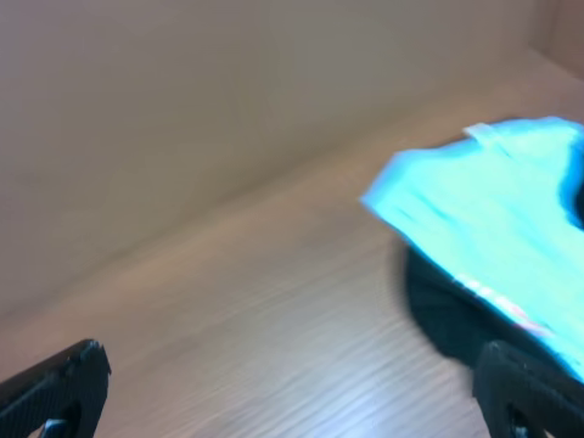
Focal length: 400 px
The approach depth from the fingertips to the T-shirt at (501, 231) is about 0.306 m.
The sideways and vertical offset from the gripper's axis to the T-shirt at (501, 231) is 0.223 m to the right and 0.117 m down.
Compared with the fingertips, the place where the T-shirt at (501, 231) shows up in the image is higher.
